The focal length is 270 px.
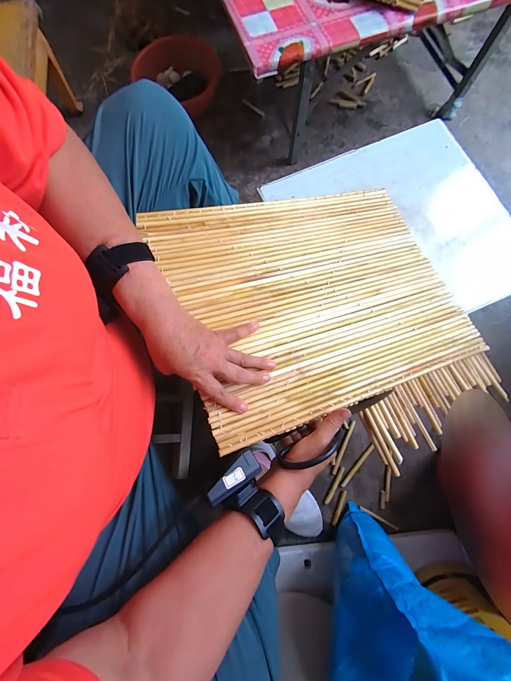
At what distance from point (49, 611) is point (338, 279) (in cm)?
46.7

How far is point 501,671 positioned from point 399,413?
25.9 centimetres

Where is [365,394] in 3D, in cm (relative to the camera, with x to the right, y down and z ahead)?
(16.0, 7.8, 39.7)

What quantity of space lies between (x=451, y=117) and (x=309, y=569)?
4.497ft

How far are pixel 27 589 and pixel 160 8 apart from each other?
1709mm

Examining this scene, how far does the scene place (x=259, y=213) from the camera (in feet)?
1.451

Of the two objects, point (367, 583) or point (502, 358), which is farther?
point (502, 358)

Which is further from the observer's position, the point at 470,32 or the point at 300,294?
the point at 470,32

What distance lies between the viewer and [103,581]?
0.275 m

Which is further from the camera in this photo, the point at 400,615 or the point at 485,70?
the point at 485,70

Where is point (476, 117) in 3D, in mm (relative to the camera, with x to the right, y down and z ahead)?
(722, -727, 891)

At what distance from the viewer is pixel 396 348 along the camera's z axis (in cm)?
43.5

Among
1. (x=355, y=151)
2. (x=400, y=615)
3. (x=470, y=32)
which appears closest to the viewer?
(x=400, y=615)

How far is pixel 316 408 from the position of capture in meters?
0.374

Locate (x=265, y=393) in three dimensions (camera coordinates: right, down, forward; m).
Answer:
(0.013, 0.071, 0.363)

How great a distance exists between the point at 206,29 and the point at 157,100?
1.075 meters

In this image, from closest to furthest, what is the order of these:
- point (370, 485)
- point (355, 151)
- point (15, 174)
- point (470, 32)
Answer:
point (15, 174) → point (355, 151) → point (370, 485) → point (470, 32)

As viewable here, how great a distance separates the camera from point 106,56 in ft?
3.366

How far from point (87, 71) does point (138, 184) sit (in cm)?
102.9

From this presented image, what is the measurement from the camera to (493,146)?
0.881 meters

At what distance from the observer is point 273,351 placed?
15.07 inches

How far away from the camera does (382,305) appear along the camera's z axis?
0.455m

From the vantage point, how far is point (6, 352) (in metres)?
0.153
